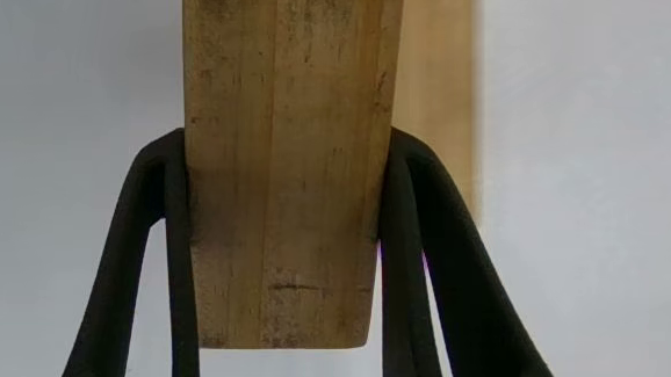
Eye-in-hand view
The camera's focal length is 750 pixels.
### Give me the depth of pixel (615,225).
24.8 centimeters.

### is pixel (534,277) closer than 10 centimeters to the camera
Return a boolean.
False

### Let me know the depth of pixel (655,248).
25.6 centimeters.

### How do pixel (571,284) and pixel (224,325) compare, which is closer to the camera?
Pixel (224,325).

### Give me the range from the camera to pixel (543,179).
23.6 centimeters.

### How far does the camera sit from pixel (625,164)?
24.2 centimeters.

### Taking depth into account, what's the distance between pixel (571,284) and pixel (655,248)?
2.9 centimeters.

